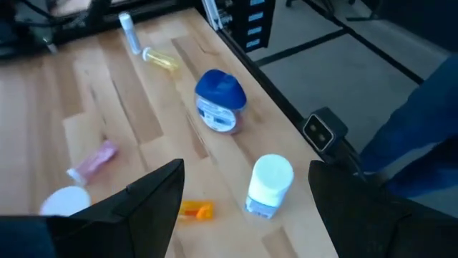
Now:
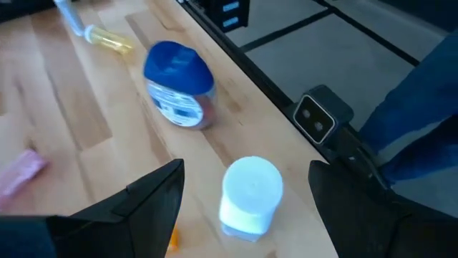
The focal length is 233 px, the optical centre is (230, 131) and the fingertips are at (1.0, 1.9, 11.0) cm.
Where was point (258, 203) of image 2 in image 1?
[277, 183]
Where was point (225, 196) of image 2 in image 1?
[254, 179]
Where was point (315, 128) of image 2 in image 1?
[319, 139]
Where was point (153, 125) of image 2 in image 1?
[194, 128]
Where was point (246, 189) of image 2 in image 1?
[268, 174]
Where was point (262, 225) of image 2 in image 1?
[278, 201]
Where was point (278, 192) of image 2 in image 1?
[290, 178]
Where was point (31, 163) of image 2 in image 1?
[106, 150]
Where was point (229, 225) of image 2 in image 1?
[255, 198]
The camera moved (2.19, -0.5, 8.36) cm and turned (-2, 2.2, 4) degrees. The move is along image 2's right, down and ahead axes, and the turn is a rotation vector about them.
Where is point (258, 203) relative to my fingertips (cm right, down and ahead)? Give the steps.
Match in image 1: (277, 183)
Lens distortion: small
Without the rotation = (277, 183) rotated by (2, -2.2, -4) degrees = (271, 171)
Parallax in y = 171 − 203 = -32 px
Pixels from centre = 171 − 131 = 40 px
Depth = (focal length × move down − pixels from centre × move ahead) ÷ parallax = (233 × (-0.5) − 40 × 8.36) ÷ (-32) = (-116.5 − 334.4) ÷ (-32) = -450.9 ÷ (-32) = 14.1 cm
Right of the camera = (x − centre x) × depth ÷ focal length = (258 − 230) × 14.1 ÷ 233 = 1.7 cm
Down from the camera = (y − centre y) × depth ÷ focal length = (203 − 131) × 14.1 ÷ 233 = 4.4 cm
From the fingertips = (right, down, depth) − fingertips = (1.7, 4.4, 14.1) − (1.0, 1.9, 11.0) = (0.7, 2.5, 3.1) cm
Between the fingers? no
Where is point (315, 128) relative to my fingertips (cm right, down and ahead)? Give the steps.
Match in image 1: (319, 139)
Lens distortion: small
Without the rotation = (319, 139) rotated by (2, -2.2, -4) degrees = (309, 125)
Parallax in x = 309 − 315 = -6 px, too small to triangulate
Depth by eye ≈ 23.9 cm
Right of the camera = (x − centre x) × depth ÷ focal length = (315 − 230) × 23.9 ÷ 233 = 8.7 cm
Down from the camera = (y − centre y) × depth ÷ focal length = (128 − 131) × 23.9 ÷ 233 = -0.3 cm
From the fingertips = (right, down, depth) − fingertips = (8.7, -0.3, 23.9) − (1.0, 1.9, 11.0) = (7.7, -2.2, 12.9) cm
Between the fingers? no
